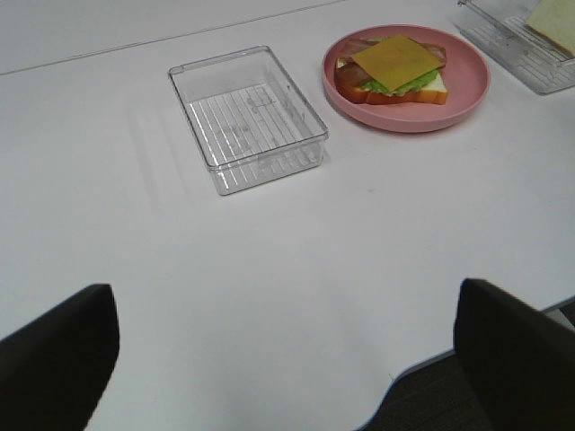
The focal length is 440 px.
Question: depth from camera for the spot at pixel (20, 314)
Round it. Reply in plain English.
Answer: Seen from the camera, the spot at pixel (20, 314) lies at a depth of 39cm.

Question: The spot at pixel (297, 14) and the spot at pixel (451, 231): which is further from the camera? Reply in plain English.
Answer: Of the spot at pixel (297, 14) and the spot at pixel (451, 231), the one sitting further away is the spot at pixel (297, 14).

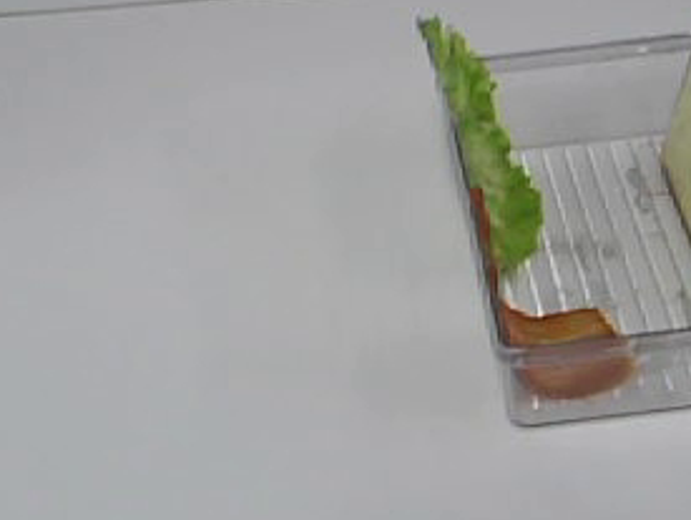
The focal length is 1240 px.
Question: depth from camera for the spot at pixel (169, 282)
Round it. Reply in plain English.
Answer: Seen from the camera, the spot at pixel (169, 282) lies at a depth of 56cm.

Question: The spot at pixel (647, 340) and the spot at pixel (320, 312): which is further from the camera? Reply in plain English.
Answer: Of the spot at pixel (647, 340) and the spot at pixel (320, 312), the one sitting further away is the spot at pixel (320, 312).

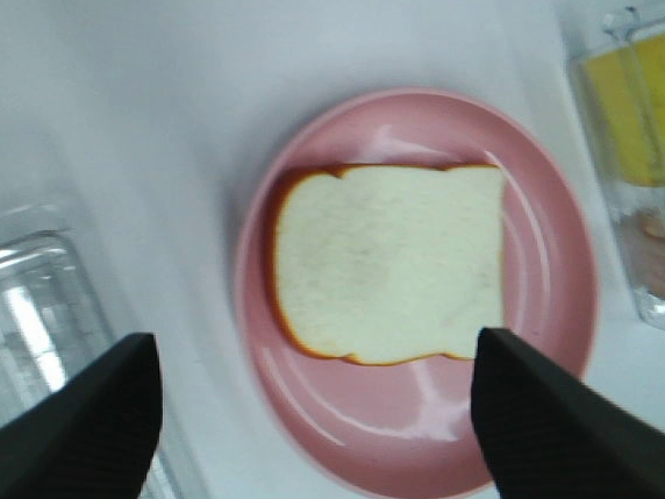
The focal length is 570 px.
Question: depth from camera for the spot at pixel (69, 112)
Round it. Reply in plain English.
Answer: Seen from the camera, the spot at pixel (69, 112) lies at a depth of 26cm.

